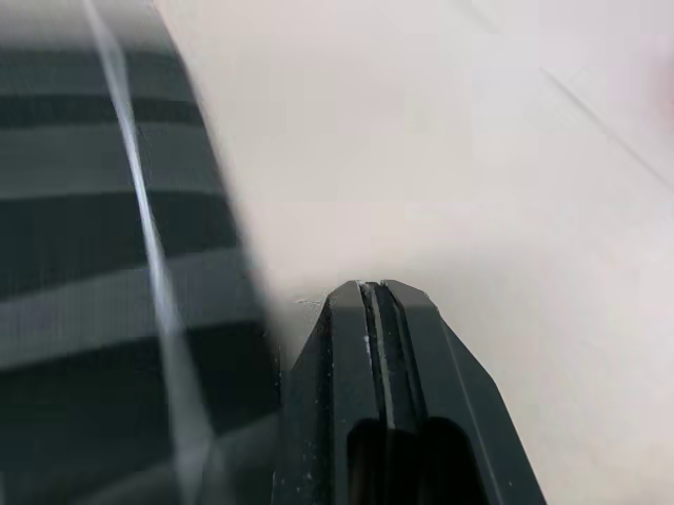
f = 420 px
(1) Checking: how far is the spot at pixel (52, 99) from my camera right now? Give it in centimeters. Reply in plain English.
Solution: Looks like 11.1 centimetres.
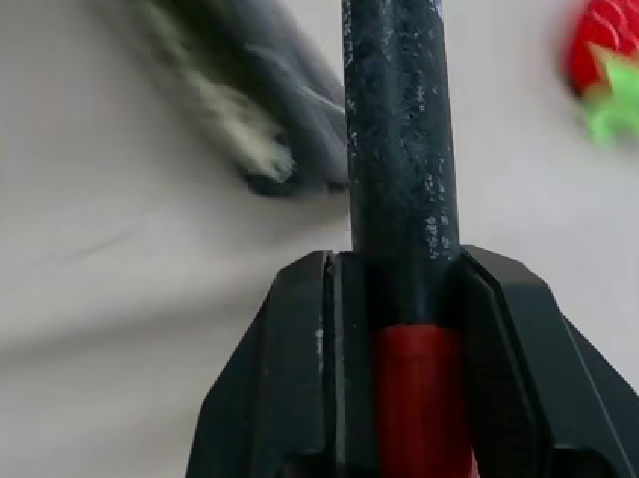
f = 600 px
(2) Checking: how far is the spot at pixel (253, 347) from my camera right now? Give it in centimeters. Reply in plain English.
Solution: Looks like 7.2 centimetres.
